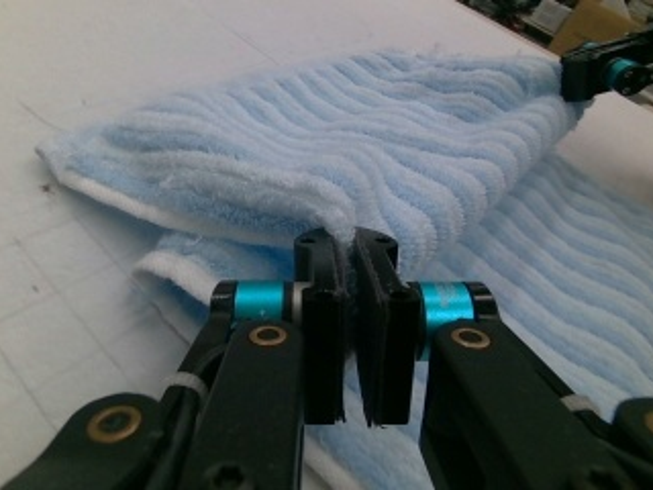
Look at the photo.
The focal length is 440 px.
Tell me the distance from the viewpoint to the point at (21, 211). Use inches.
5.5

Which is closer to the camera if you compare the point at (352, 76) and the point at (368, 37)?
point at (352, 76)

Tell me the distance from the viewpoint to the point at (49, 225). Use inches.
5.5

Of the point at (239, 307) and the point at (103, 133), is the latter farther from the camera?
Yes

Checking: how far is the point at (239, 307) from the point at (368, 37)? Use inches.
12.6

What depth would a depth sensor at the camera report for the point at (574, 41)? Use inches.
102.7

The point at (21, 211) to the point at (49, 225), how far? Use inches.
0.4

